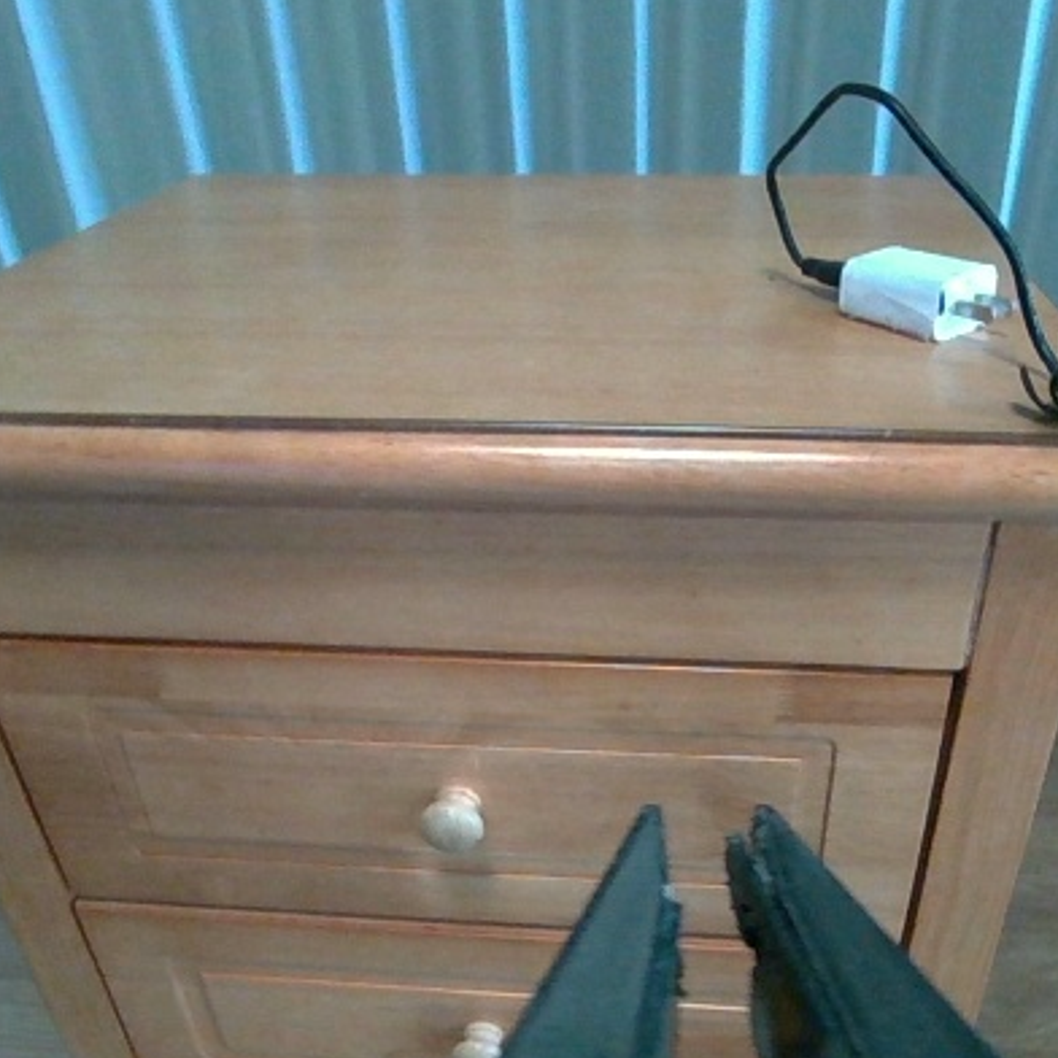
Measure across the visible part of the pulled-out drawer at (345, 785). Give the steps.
Physical span ≈ 36.7 cm
Edge pixels: (20, 773), (924, 808)
Span in the image = √((924 − 20)² + (808 − 773)²) = 905 px
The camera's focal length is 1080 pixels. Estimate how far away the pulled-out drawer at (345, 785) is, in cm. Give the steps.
Depth = focal length × physical span ÷ span in the image = 1080 × 36.7 ÷ 905 = 43.8 cm
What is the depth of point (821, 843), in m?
0.427
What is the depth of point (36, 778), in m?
0.445
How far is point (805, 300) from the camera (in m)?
0.445
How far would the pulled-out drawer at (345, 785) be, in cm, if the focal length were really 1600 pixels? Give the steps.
Depth = focal length × physical span ÷ span in the image = 1600 × 36.7 ÷ 905 = 64.9 cm
